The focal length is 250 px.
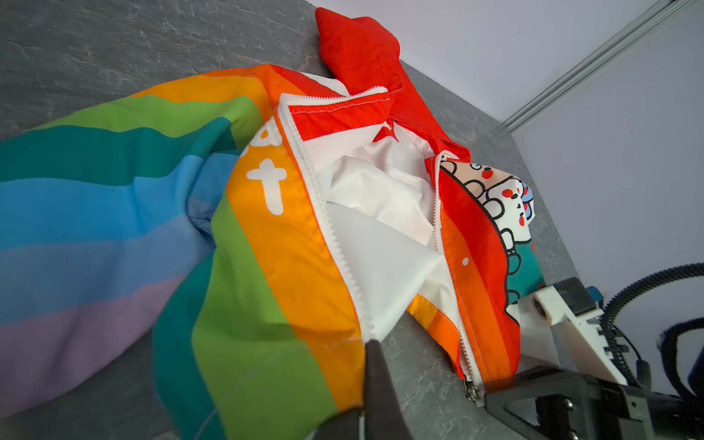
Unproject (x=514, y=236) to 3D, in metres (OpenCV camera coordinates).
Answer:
(0.164, 0.019, 0.257)

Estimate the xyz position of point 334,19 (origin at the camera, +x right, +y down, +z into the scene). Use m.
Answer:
(-0.031, -0.261, 0.347)

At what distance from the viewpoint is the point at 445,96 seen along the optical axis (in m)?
0.544

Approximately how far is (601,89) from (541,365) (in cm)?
67.9

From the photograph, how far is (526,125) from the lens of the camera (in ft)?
2.320

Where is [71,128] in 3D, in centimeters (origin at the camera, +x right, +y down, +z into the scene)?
(-17.0, -4.9, 14.7)

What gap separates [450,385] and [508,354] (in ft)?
0.203

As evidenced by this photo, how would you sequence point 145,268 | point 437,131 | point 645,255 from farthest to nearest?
1. point 645,255
2. point 437,131
3. point 145,268

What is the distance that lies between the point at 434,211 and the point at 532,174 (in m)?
0.564

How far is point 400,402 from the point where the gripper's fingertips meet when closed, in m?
0.150

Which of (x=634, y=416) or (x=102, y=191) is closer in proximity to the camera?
(x=102, y=191)

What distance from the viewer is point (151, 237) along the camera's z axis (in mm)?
149

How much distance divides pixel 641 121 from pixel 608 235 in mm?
236

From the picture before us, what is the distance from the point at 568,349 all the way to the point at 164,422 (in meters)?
0.322

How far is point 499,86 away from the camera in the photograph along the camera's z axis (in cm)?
63.7

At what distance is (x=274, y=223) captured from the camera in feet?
0.354

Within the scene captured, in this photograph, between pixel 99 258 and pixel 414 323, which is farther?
pixel 414 323

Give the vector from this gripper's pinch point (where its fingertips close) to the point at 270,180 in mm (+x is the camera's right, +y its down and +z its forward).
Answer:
(-39, -67, 20)

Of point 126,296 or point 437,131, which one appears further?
point 437,131

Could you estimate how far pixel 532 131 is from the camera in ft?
2.267

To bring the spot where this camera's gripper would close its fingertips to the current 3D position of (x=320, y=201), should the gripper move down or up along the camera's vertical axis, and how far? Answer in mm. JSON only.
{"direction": "up", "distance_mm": 58}

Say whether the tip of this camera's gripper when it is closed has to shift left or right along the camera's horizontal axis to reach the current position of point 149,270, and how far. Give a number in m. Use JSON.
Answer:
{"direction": "left", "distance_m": 0.121}

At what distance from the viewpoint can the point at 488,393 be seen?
0.226 metres

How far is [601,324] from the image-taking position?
0.756ft

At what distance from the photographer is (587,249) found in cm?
55.6

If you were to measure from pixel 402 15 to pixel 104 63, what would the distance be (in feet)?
1.524

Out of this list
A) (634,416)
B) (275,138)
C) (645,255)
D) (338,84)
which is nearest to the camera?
(275,138)
